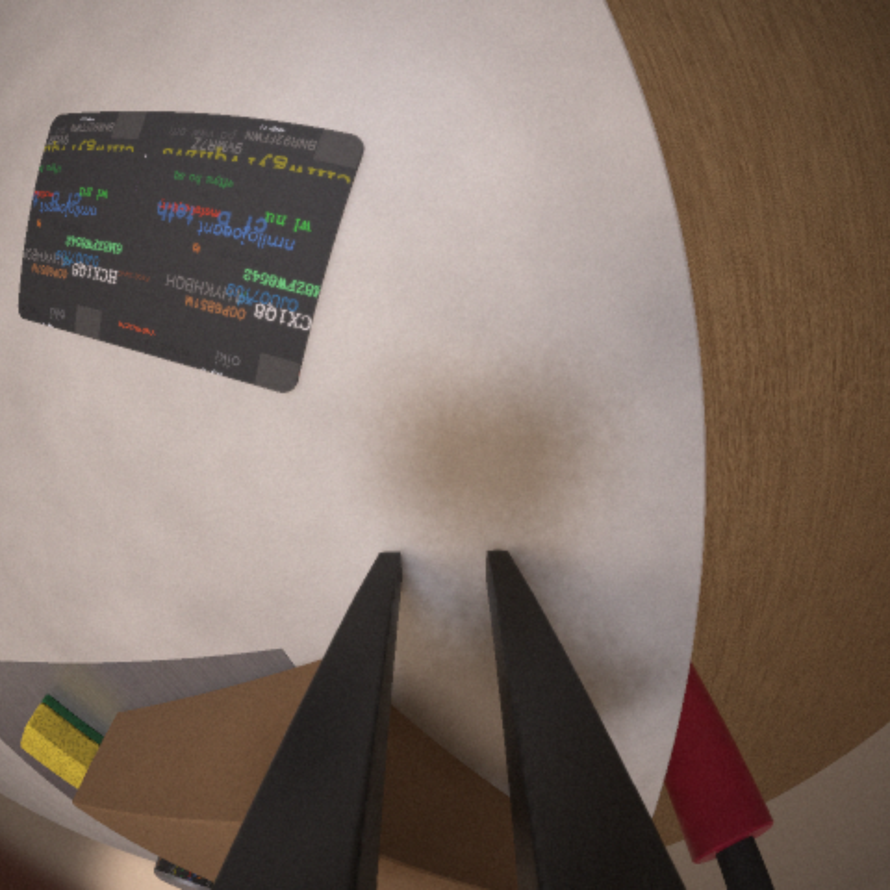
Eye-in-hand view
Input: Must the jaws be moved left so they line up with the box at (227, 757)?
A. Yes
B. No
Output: A. Yes
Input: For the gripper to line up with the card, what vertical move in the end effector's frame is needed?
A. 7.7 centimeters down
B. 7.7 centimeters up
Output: B. 7.7 centimeters up
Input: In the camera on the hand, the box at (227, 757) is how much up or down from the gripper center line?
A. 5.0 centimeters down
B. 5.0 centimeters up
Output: A. 5.0 centimeters down
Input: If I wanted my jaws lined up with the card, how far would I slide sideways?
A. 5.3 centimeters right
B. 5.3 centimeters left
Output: B. 5.3 centimeters left
